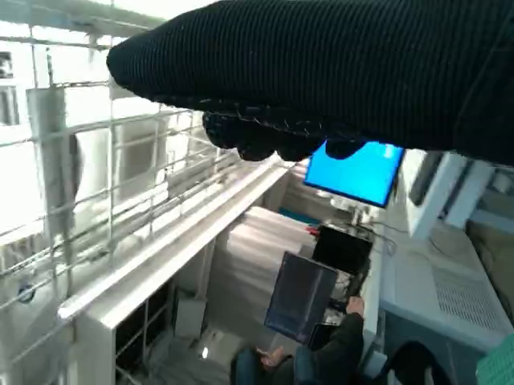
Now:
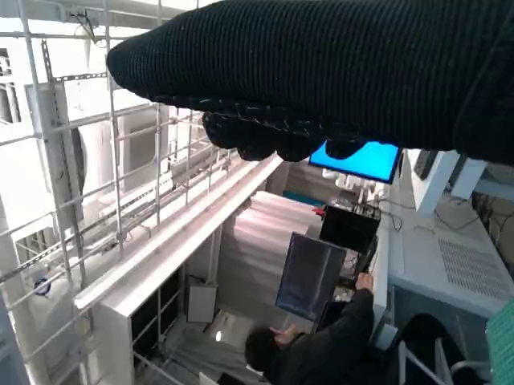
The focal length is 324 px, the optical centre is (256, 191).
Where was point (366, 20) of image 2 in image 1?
on the gripper
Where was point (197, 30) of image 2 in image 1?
on the gripper
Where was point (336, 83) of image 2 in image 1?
on the gripper
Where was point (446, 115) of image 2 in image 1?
on the gripper
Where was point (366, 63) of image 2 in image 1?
on the gripper
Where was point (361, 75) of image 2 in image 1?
on the gripper
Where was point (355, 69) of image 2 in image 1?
on the gripper
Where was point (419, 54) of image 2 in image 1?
on the gripper
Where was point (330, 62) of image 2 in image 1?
on the gripper
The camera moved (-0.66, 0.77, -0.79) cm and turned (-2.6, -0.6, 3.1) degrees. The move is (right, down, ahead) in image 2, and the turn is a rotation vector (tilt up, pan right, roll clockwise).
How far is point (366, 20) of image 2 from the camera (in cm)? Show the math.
Match in image 1: it moves with the camera, so can't triangulate
Estimated depth ≈ 5.7 cm
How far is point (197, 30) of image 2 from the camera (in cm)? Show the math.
Match in image 1: it moves with the camera, so can't triangulate
Estimated depth ≈ 7.0 cm
